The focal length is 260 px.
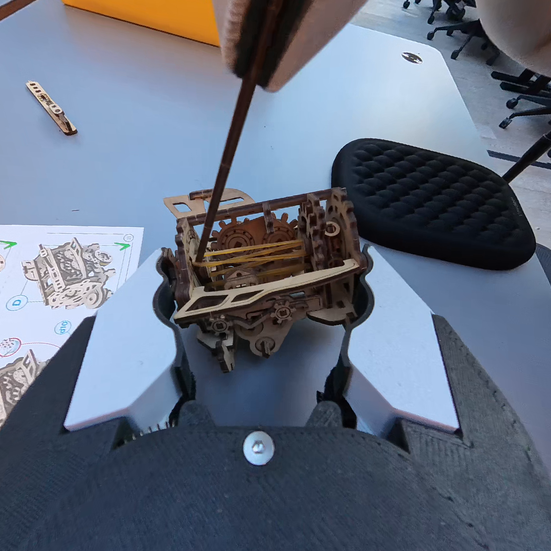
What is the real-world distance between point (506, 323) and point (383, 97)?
306 millimetres

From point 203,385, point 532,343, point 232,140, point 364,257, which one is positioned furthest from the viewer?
point 532,343

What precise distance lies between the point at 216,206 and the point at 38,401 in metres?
0.07

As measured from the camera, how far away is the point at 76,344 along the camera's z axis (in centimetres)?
7.5

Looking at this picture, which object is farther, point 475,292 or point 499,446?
point 475,292

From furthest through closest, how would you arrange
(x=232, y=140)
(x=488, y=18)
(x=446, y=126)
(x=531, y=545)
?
(x=446, y=126), (x=488, y=18), (x=232, y=140), (x=531, y=545)

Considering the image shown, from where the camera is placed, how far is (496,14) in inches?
8.50

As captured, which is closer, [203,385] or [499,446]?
[499,446]

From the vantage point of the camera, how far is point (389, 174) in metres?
0.24

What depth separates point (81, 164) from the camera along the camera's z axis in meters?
0.20

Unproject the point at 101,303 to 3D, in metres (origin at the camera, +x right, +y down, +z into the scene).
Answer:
(-0.105, 0.017, 0.153)

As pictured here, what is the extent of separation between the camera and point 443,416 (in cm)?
6.1

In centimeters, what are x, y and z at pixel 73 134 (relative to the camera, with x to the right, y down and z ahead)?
(-17.3, -12.1, 21.3)

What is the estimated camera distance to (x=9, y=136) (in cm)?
19.9

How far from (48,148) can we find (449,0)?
180.05 inches

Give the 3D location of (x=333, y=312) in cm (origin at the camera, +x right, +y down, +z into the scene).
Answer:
(2.7, 1.7, 12.4)

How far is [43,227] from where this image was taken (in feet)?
0.56

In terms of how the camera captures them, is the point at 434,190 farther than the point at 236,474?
Yes

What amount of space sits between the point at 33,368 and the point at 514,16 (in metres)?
0.42

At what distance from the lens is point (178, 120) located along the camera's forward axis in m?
0.25

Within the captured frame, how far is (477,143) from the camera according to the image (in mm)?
328

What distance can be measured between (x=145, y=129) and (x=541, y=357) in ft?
1.22

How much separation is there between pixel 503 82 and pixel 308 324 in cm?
337.5
